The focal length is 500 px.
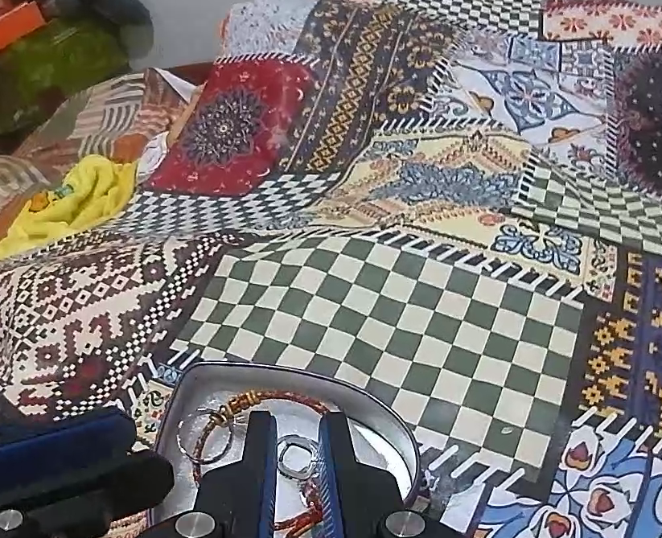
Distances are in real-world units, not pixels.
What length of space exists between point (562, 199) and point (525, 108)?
184mm

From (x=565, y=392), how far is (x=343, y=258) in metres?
0.134

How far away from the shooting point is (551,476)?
7.04 inches

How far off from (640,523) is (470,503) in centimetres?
7.7

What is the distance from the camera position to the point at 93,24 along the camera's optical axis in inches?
56.05

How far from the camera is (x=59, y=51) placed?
1.328 m

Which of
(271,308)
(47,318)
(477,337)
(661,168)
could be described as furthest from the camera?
(661,168)

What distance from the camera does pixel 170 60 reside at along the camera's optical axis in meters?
1.673

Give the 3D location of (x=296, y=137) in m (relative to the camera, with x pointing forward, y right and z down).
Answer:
(0.541, -0.037, -0.147)

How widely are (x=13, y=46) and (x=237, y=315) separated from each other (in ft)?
4.891

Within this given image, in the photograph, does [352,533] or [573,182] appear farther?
[573,182]

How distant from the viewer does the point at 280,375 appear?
0.626 ft

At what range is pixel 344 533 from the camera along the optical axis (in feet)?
0.247

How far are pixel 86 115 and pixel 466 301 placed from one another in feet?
3.524

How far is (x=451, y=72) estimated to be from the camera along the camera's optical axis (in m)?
0.511

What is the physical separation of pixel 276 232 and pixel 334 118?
265mm

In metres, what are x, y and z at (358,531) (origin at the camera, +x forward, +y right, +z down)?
(0.076, 0.005, 0.044)

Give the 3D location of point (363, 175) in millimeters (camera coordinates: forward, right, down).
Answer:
(453, 31, -86)

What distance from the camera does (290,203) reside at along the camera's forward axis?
1.451 ft

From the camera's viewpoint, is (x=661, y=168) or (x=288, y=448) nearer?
(x=288, y=448)

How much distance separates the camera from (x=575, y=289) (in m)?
0.239

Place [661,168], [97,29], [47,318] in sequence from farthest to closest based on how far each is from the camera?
[97,29]
[661,168]
[47,318]

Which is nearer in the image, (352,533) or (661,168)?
(352,533)
